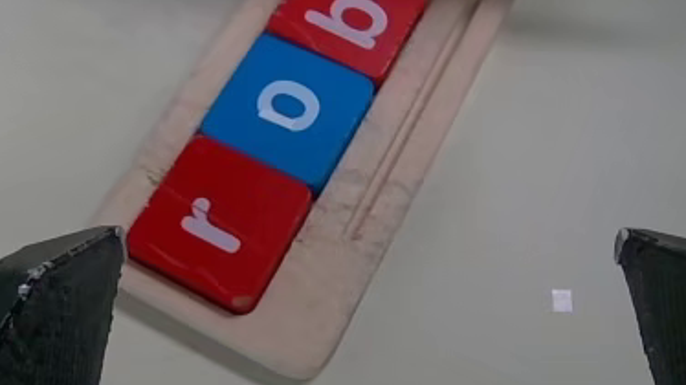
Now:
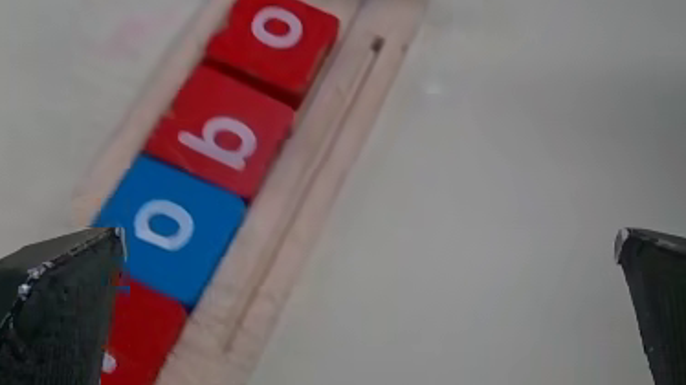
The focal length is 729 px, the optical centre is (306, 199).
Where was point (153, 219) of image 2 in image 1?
[276, 98]
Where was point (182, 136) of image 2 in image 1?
[308, 14]
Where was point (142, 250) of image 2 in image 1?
[265, 129]
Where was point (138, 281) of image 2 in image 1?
[261, 162]
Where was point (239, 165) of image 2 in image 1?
[369, 45]
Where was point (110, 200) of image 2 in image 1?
[229, 82]
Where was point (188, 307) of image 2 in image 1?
[314, 190]
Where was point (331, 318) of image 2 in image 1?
[467, 209]
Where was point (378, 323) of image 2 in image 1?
[520, 217]
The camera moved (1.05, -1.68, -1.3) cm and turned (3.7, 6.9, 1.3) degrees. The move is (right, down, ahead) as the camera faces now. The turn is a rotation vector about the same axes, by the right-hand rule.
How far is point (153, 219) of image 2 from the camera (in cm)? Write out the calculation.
In image 1: (276, 98)
Lens distortion: small
Without the rotation = (276, 98) rotated by (-3.7, -6.9, -1.3) degrees = (186, 146)
Parallax in y = 146 - 219 = -73 px
Pixels from centre = 146 - 199 = -53 px
Depth = (focal length × move down - pixels from centre × move ahead) / parallax = (729 × (-1.68) - (-53) × (-1.3)) / (-73) = (-1224.72 - 68.9) / (-73) = -1293.62 / (-73) = 17.7 cm
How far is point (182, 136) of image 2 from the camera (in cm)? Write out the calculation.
In image 1: (308, 14)
Lens distortion: small
Without the rotation = (308, 14) rotated by (-3.7, -6.9, -1.3) degrees = (217, 63)
Parallax in y = 63 - 136 = -73 px
Pixels from centre = 63 - 199 = -136 px
Depth = (focal length × move down - pixels from centre × move ahead) / parallax = (729 × (-1.68) - (-136) × (-1.3)) / (-73) = (-1224.72 - 176.8) / (-73) = -1401.52 / (-73) = 19.2 cm
